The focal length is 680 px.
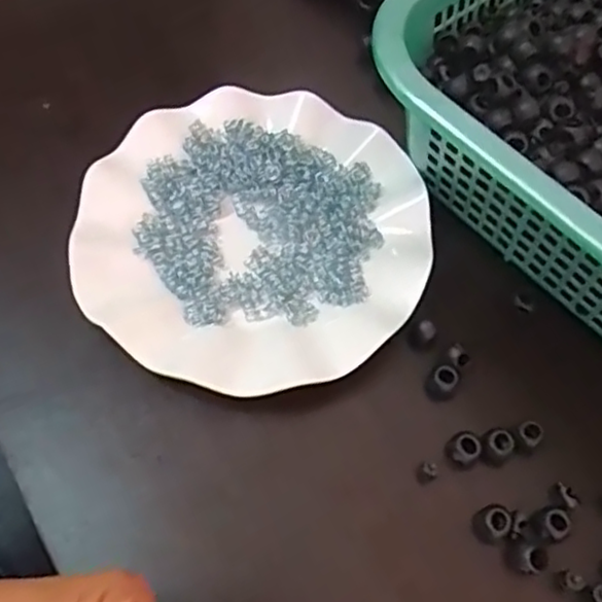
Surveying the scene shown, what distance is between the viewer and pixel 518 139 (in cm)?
31.8

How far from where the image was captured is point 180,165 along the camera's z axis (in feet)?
1.263

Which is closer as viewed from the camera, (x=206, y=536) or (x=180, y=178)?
(x=206, y=536)

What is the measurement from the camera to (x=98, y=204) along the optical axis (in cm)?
36.5

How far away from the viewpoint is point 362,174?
1.265 ft

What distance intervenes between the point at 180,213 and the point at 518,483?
22.5 cm

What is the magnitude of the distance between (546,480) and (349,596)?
110 millimetres

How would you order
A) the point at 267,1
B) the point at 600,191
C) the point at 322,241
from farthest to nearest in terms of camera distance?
1. the point at 267,1
2. the point at 322,241
3. the point at 600,191

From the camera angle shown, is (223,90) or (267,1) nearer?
(223,90)

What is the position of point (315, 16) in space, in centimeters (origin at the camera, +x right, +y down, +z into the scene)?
(1.0, -19.7, 46.2)

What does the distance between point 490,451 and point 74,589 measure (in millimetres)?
195

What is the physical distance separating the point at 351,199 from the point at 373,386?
0.106 metres

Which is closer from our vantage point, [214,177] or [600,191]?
[600,191]

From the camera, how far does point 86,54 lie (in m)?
0.435

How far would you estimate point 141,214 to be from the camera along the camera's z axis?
1.219ft

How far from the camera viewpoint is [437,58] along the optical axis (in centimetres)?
36.3

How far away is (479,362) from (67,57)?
32.0 cm

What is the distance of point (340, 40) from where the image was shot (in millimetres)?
459

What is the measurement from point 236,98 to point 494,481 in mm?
257

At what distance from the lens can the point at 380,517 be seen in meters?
0.329

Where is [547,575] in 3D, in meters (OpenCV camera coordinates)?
(0.114, 0.127, 0.314)

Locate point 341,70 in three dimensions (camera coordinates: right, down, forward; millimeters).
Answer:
(27, -157, 455)

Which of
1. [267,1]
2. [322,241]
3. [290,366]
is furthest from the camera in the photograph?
[267,1]
